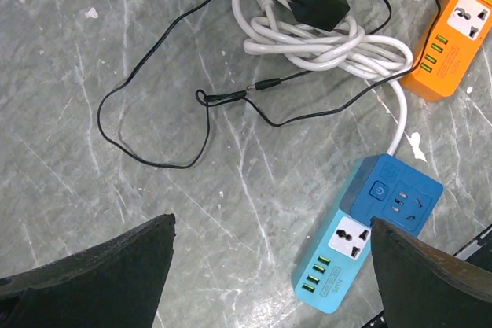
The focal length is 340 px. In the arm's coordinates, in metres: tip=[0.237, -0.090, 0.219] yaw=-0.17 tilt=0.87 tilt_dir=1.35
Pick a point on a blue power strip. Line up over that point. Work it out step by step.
Blue power strip: at (389, 192)
Where the gripper would land: (269, 195)
Offset right in the picture ≈ 0.095 m
Offset up in the picture ≈ 0.008 m
Picture right, in the arm's axes = (cos(yaw), sin(yaw)) = (cos(-0.17), sin(-0.17)) = (0.986, -0.169)
Picture up, in the arm's axes = (-sin(yaw), cos(yaw)) = (0.169, 0.986)
Move = offset right × picture right + offset up × picture up = 0.095 × (0.986, -0.169) + 0.008 × (0.169, 0.986) = (0.095, -0.008) m
Target = tip + move = (0.237, -0.090) + (0.095, -0.008) = (0.332, -0.098) m
Distance to move = √(0.095² + (-0.008)²) = 0.095 m
Already lined up (within 0.02 m)? 0.095 ≥ 0.02, so no
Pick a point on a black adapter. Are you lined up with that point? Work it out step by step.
Black adapter: at (319, 8)
Where the gripper would land: (269, 195)
Offset right in the picture ≈ 0.041 m
Offset up in the picture ≈ 0.166 m
Picture right, in the arm's axes = (cos(yaw), sin(yaw)) = (cos(-0.17), sin(-0.17)) = (0.986, -0.169)
Picture up, in the arm's axes = (-sin(yaw), cos(yaw)) = (0.169, 0.986)
Move = offset right × picture right + offset up × picture up = 0.041 × (0.986, -0.169) + 0.166 × (0.169, 0.986) = (0.068, 0.157) m
Target = tip + move = (0.237, -0.090) + (0.068, 0.157) = (0.305, 0.067) m
Distance to move = √(0.068² + 0.157²) = 0.171 m
Lined up (within 0.02 m)? 0.171 ≥ 0.02, so no
